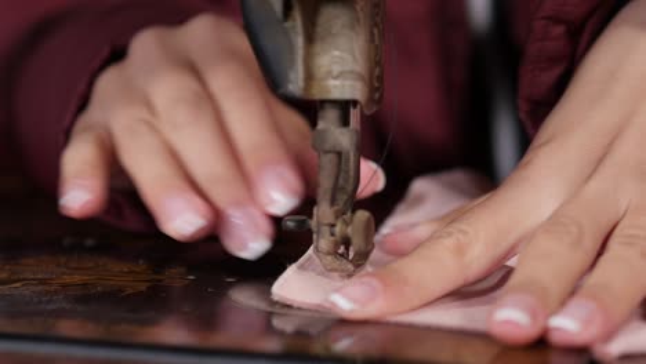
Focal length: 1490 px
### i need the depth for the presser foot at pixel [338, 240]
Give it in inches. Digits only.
14.5

